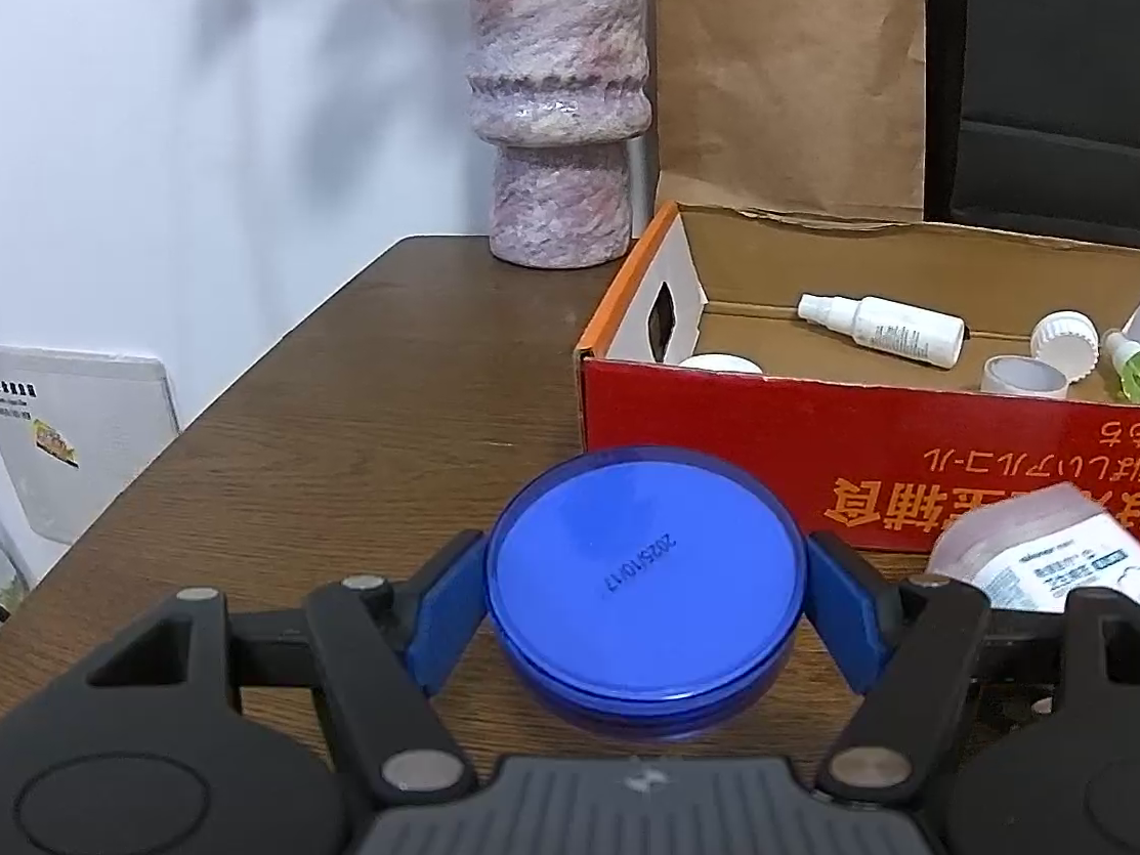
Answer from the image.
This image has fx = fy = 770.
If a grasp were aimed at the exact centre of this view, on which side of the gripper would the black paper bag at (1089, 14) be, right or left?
Right

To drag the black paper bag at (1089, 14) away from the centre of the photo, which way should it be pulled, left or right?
Right

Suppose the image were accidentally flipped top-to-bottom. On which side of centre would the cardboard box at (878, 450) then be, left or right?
Right

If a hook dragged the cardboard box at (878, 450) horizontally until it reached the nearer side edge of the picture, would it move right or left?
Right

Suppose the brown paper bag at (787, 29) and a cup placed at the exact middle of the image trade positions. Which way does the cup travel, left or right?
Right

